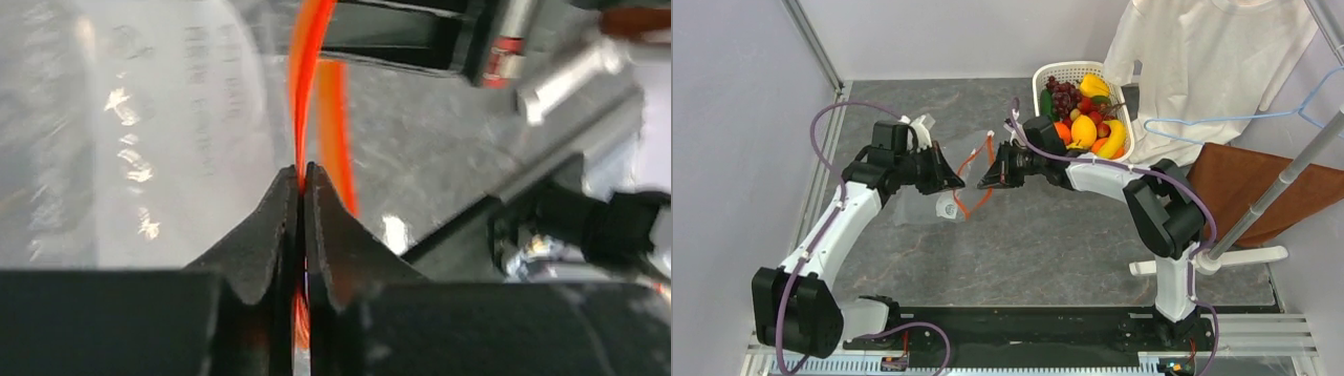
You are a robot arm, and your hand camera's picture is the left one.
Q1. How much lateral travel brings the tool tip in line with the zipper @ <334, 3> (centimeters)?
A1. right: 1.1

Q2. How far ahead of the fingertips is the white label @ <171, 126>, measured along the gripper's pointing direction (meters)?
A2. 0.105

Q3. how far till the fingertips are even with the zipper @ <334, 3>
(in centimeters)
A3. 6.9

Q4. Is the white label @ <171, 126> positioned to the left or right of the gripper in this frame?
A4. left

